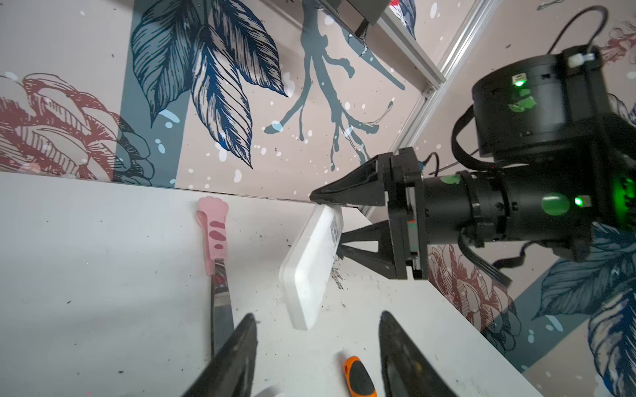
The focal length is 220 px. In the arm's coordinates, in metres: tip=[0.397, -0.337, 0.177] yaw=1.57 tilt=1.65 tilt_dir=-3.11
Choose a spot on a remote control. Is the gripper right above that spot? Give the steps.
Remote control: at (310, 271)
Spot straight below the gripper: below the picture
Gap right in the picture ≈ 0.006 m
Gap up in the picture ≈ 0.054 m
Picture right, in the arm's axes = (cos(yaw), sin(yaw)) = (cos(1.57), sin(1.57)) = (0.001, 1.000)
Picture up, in the arm's axes = (-sin(yaw), cos(yaw)) = (-1.000, 0.001)
Move = gap right * picture right + gap up * picture up = 0.006 * (0.001, 1.000) + 0.054 * (-1.000, 0.001) = (-0.054, 0.006) m
Goal = tip + move = (0.397, -0.337) + (-0.054, 0.006) = (0.343, -0.331) m
Distance to move = sqrt((-0.054)^2 + 0.006^2) = 0.054 m
Lined up (within 0.02 m)? 0.054 >= 0.02, so no
